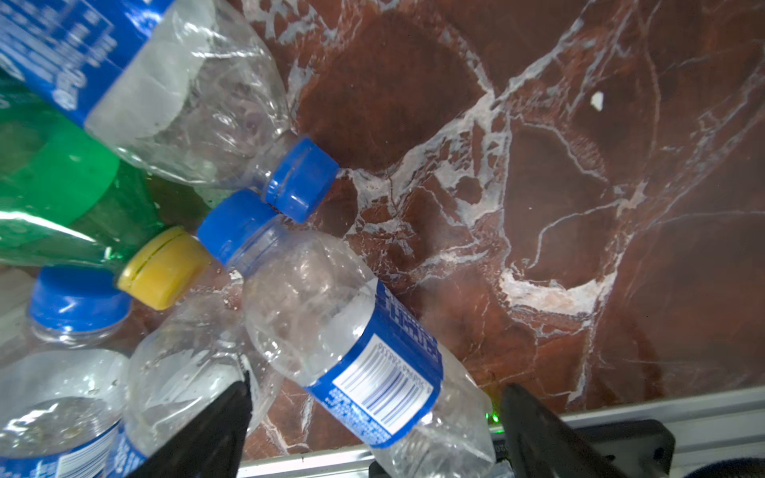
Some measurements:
Q1. If the blue cap at <306, 171> stays put, which way does the yellow cap at <160, 273> go to reach it, right or left?
A1. right

Q2. With the yellow cap at <160, 273> as the reference, is the blue cap at <306, 171> down or up on screen?
A2. up

Q3. Which sideways direction is away from the blue-labelled bottle at <333, 357> for the gripper, left or right?
A3. right

Q4. Quick check: if the gripper pushes 0.052 meters straight ahead, do the fingertips go beyond the blue cap at <306, 171>?
A4. yes

Q5. If the gripper moves 0.07 meters forward, will its fingertips undershoot the yellow cap at <160, 273>?
A5. no

Q6. Up or down: which image direction moves the gripper away from the blue-labelled bottle at <333, 357>?
A6. down

